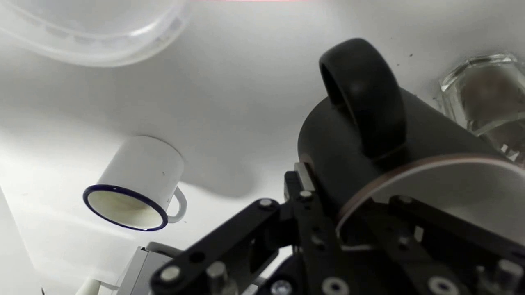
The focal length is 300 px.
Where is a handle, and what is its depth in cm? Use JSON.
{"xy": [361, 87], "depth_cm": 11.2}
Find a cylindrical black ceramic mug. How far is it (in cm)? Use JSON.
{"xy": [383, 148], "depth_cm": 11.7}
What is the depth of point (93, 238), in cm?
58.9
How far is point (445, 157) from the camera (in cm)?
11.0
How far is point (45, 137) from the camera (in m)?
0.37
